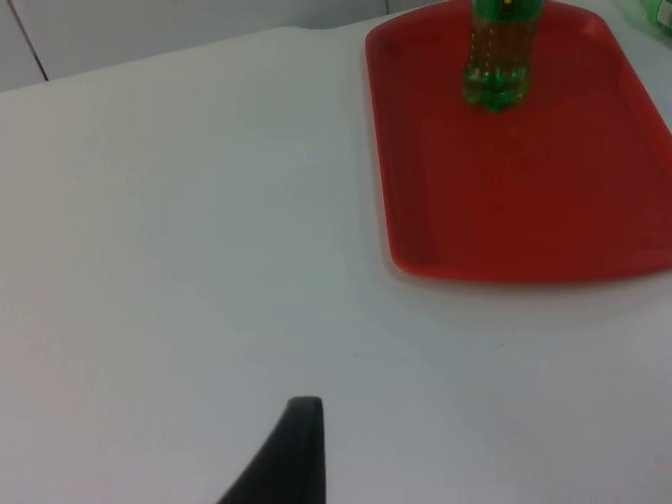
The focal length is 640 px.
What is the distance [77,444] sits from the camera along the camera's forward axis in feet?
1.389

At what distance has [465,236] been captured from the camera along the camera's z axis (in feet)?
1.695

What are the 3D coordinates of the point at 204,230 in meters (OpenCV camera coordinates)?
(-0.114, -0.028, 0.541)

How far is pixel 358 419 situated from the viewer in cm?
42.3

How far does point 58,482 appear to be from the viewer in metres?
0.408

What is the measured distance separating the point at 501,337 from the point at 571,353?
4.7 cm

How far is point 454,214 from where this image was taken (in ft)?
1.746

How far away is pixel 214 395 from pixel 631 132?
0.430 metres

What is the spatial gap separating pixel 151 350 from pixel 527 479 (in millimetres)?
269

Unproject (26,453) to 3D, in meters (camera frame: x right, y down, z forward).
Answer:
(-0.203, 0.123, 0.421)

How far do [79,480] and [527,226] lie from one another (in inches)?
14.67

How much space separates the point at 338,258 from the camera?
512 mm

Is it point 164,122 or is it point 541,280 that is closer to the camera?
point 541,280

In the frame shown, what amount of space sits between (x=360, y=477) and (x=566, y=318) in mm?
188

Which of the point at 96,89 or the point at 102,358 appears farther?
the point at 96,89

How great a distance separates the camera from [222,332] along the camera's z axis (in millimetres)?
473

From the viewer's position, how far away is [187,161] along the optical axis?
600 mm

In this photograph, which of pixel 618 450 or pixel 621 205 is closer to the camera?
pixel 618 450

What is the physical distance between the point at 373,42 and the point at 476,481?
1.529 feet

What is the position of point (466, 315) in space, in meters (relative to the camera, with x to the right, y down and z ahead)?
(0.093, 0.038, 0.471)

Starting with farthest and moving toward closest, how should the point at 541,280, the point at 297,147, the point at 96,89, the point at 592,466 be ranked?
the point at 96,89 > the point at 297,147 > the point at 541,280 > the point at 592,466

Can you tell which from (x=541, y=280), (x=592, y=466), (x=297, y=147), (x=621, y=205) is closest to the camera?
(x=592, y=466)

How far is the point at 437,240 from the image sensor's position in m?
0.515
